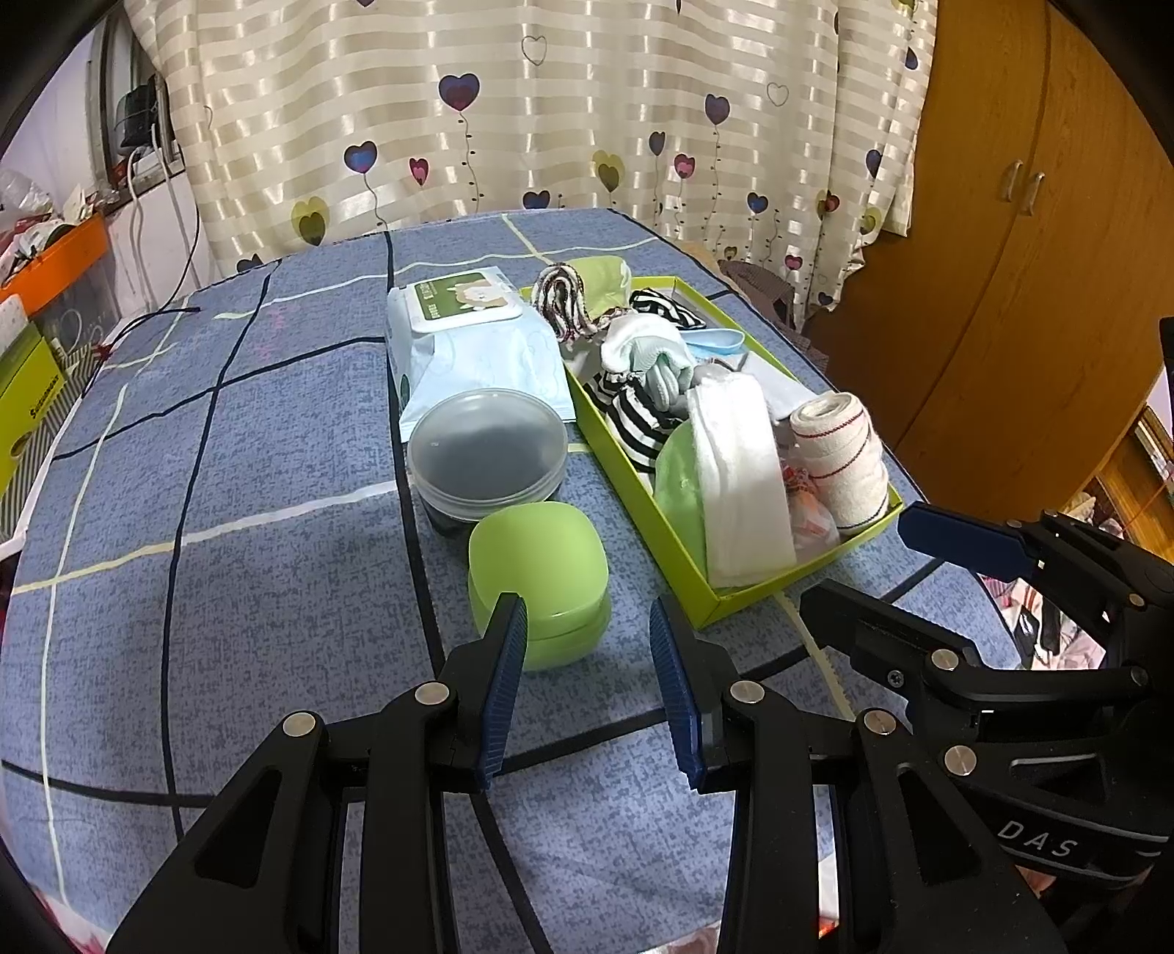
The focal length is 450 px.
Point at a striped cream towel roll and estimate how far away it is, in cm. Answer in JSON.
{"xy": [837, 459], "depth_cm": 21.0}
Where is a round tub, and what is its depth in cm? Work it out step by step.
Pixel: (489, 452)
Opposite edges: (411, 479), (564, 424)
Span in pixels = √((564 - 411)² + (479 - 424)²) = 163 px
Real span ≈ 7.1 cm
Distance from the camera = focal length · real span / span in pixels = 450 · 7.1 / 163 = 19.6 cm
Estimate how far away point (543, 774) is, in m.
0.157
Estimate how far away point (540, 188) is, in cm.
59.6
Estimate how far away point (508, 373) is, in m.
0.234
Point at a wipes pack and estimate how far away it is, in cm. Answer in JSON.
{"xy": [478, 353], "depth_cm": 22.5}
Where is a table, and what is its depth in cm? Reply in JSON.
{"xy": [221, 514], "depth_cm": 21.4}
